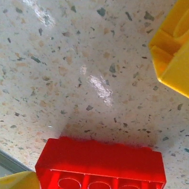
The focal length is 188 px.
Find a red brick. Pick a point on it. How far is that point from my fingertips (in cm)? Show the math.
Where the fingertips would meet: at (123, 179), depth ≈ 9.3 cm
Red brick: at (101, 175), depth ≈ 8.8 cm
Forward = object depth - fingertip depth = 8.8 - 9.3 = -0.5 cm
Right of the fingertips ≈ -1.0 cm
Down from the fingertips ≈ -0.4 cm
Distance = sqrt(forward^2 + right^2 + down^2) = sqrt((-0.5)^2 + (-1.0)^2 + (-0.4)^2) = 1.2 cm
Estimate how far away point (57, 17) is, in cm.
7.2
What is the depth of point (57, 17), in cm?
7.2
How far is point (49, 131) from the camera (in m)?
0.107
